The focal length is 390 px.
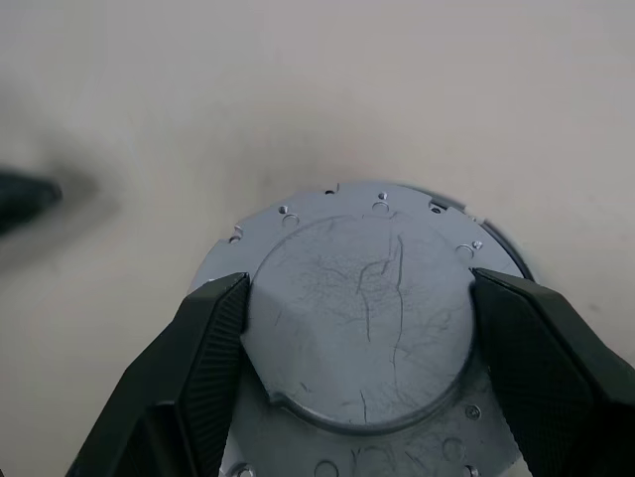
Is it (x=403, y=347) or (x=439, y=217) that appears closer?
(x=403, y=347)

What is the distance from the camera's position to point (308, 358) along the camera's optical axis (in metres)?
0.086

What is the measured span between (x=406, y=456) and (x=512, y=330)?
0.032 meters

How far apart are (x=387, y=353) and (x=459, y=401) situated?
0.70 inches

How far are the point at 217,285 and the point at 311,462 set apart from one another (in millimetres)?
41

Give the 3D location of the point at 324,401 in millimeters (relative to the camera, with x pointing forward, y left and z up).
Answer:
(80, -2, -33)

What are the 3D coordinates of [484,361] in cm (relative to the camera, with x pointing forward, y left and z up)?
(8.8, -3.9, -2.7)

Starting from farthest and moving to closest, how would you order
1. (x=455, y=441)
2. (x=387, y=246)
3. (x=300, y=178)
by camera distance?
(x=300, y=178) > (x=387, y=246) > (x=455, y=441)

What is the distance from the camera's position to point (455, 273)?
9.7cm

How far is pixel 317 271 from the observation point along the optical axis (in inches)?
3.86

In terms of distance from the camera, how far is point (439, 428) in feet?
0.259

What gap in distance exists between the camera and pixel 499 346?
0.082 meters

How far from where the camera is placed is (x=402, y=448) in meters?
0.077

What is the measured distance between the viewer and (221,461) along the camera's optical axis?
74 mm

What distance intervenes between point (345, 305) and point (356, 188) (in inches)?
1.59

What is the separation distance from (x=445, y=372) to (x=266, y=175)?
129 millimetres

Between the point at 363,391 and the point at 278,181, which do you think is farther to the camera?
the point at 278,181

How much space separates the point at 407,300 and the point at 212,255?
0.052m

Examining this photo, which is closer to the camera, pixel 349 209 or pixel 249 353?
pixel 249 353

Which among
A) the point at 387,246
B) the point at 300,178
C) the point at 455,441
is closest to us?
the point at 455,441

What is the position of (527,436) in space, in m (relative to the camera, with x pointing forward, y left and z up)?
(0.071, -0.039, -0.036)

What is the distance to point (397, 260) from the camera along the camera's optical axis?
0.099 metres

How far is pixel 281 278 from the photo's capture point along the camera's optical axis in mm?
98
